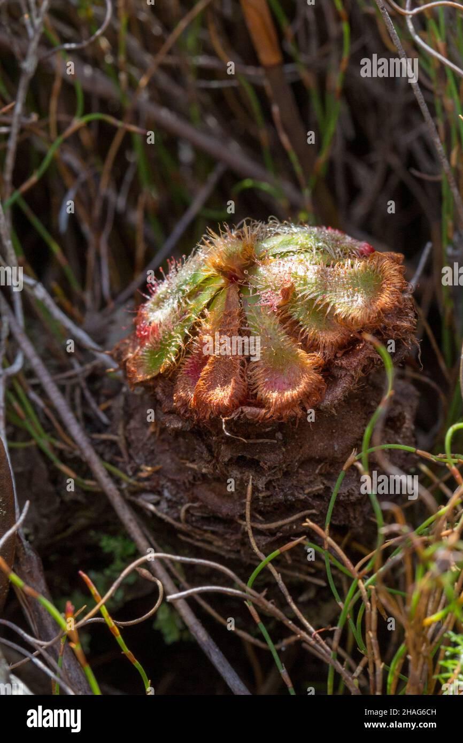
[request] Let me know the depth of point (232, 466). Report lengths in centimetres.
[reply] approximately 14.1 cm
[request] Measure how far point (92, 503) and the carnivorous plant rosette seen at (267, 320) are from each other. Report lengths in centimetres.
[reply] approximately 4.7 cm
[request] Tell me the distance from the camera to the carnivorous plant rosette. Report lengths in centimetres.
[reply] approximately 13.7 cm
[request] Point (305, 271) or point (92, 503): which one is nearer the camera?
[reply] point (305, 271)
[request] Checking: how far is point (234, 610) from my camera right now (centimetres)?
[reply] approximately 15.7 cm
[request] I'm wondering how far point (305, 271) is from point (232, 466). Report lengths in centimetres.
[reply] approximately 2.9 cm
